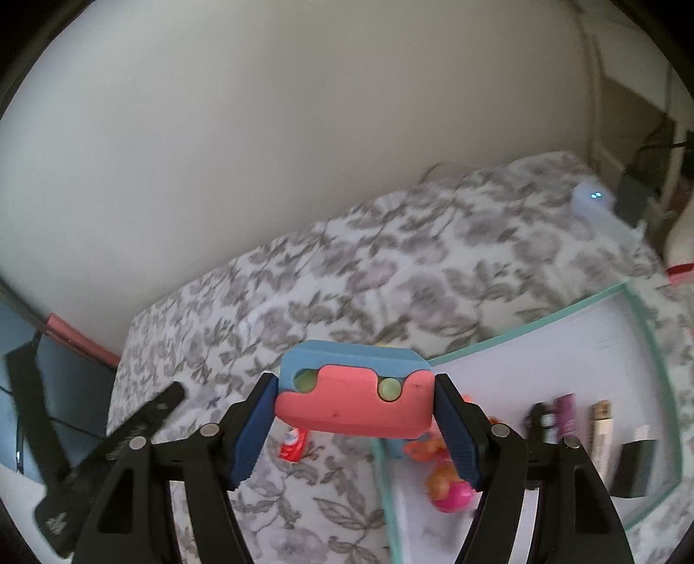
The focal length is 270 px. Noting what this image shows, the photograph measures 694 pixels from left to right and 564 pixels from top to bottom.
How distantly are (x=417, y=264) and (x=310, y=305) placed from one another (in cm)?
15.2

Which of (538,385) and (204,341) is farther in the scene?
(204,341)

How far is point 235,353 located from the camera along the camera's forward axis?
1.256ft

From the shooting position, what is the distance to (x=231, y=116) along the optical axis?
1.015ft

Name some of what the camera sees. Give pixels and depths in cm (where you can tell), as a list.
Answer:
- pink ball-like toy (451, 493): 14.5 cm
- purple packet (568, 414): 15.9 cm
- black block (636, 462)
- dark toy car (540, 417): 15.8 cm

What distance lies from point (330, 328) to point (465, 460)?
0.269 meters

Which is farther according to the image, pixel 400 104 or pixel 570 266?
pixel 400 104

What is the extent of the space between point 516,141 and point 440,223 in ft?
0.782

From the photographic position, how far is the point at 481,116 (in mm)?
308

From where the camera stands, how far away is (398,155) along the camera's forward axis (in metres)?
0.381

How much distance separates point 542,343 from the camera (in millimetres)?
210

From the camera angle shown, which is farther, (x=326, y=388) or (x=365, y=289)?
(x=365, y=289)

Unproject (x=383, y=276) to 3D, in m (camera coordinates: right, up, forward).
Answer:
(0.040, 0.037, 0.332)

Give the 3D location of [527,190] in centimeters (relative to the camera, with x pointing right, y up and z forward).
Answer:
(25.5, 16.8, 30.1)

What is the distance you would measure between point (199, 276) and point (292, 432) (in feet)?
1.682

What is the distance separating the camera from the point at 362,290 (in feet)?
1.102

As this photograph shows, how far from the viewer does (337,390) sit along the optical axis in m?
0.102

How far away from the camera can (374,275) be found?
33.9 cm
